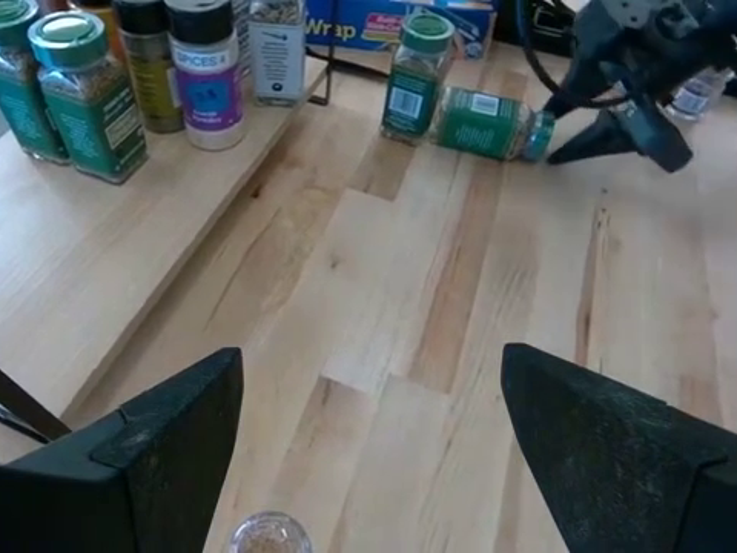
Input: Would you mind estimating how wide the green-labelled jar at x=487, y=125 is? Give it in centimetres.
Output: 5 cm
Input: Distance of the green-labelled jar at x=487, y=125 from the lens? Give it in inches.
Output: 18 in
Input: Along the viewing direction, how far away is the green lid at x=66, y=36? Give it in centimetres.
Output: 30 cm
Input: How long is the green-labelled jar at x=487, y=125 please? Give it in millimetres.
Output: 107 mm
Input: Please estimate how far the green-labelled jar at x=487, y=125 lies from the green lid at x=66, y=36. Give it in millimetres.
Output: 346 mm
